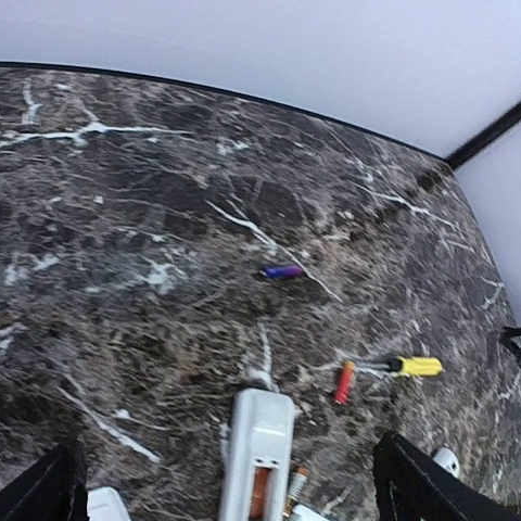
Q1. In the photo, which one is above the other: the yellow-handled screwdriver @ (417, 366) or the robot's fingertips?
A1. the yellow-handled screwdriver @ (417, 366)

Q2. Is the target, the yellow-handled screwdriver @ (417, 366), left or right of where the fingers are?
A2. right

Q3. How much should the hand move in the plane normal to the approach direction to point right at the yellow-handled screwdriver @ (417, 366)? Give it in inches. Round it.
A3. right: 9in, down: 7in

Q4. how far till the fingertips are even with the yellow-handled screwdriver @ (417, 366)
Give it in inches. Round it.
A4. approx. 9in

